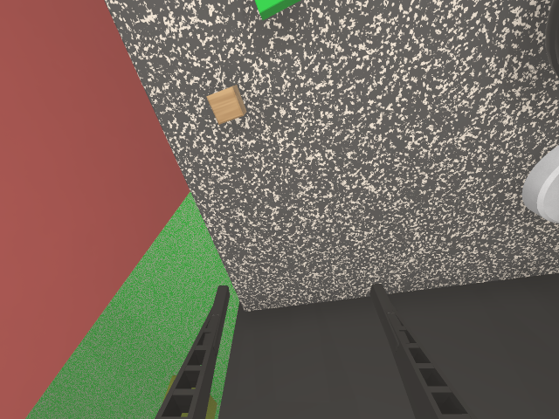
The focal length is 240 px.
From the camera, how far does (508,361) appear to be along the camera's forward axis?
0.237 m

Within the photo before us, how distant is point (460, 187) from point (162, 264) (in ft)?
3.950

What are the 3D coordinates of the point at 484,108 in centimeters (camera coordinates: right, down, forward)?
(17.5, -8.6, 20.4)

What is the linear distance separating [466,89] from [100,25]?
2.460ft

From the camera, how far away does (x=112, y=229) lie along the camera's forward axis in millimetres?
491

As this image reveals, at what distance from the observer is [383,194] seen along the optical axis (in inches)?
9.75

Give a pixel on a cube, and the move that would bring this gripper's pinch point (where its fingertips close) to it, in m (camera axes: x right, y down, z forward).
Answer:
[227,105], offset (-0.051, -0.123, 0.058)

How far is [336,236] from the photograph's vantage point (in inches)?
10.90

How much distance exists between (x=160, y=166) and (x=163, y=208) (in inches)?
4.93

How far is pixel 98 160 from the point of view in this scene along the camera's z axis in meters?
0.486

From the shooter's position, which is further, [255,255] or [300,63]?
[255,255]

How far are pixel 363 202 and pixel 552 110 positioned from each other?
6.70 inches

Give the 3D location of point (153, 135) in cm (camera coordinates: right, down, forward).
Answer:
(-36.4, -21.3, 68.9)

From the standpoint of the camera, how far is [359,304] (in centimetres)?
32.3

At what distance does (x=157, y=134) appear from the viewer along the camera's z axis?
712 millimetres

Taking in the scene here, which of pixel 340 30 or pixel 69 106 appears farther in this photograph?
pixel 69 106

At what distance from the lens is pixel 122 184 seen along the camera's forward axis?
0.541m

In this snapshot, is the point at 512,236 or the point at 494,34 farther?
the point at 512,236
